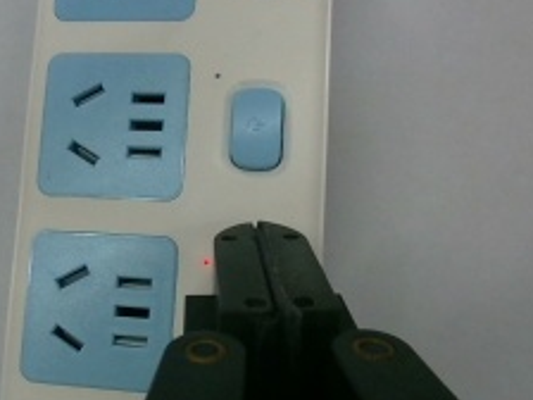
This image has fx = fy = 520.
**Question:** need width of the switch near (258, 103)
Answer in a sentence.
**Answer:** The real-world width of the switch near (258, 103) is close to 1.1 cm.

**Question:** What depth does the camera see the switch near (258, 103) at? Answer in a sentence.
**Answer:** The depth of the switch near (258, 103) is 11.5 cm.

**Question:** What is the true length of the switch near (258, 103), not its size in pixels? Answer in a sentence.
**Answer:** Tip to tip, the switch near (258, 103) measures about 1.8 cm.

